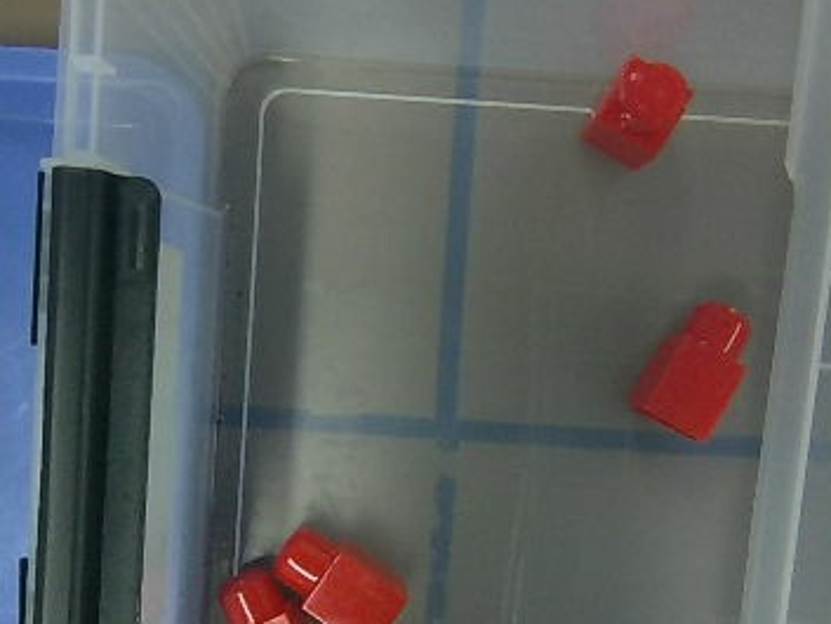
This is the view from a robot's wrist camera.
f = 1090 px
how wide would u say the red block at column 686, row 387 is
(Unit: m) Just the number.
0.034

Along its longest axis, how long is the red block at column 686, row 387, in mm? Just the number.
57

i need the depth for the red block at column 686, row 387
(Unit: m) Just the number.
0.449

